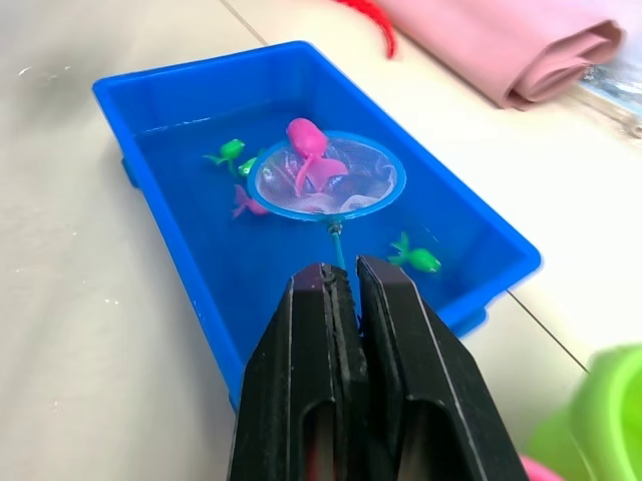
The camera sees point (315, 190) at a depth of 8 inches.
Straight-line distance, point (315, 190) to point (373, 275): 5 inches.
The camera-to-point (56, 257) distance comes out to 12 inches.
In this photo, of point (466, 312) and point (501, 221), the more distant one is point (501, 221).
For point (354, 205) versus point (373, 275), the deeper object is point (354, 205).
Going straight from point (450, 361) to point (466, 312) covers 6 inches.
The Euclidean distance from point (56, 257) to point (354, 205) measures 10 inches.
